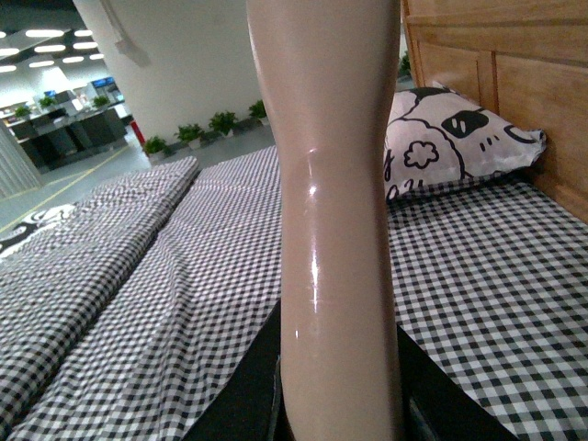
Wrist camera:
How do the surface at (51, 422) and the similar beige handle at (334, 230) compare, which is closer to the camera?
the similar beige handle at (334, 230)
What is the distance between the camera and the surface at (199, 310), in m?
approx. 0.747 m
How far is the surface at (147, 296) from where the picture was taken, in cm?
approx. 86.0 cm
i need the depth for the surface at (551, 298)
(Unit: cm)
approx. 49.7 cm
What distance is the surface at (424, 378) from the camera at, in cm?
approx. 7.6 cm
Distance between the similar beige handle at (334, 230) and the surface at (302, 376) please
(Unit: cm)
approx. 2.9 cm
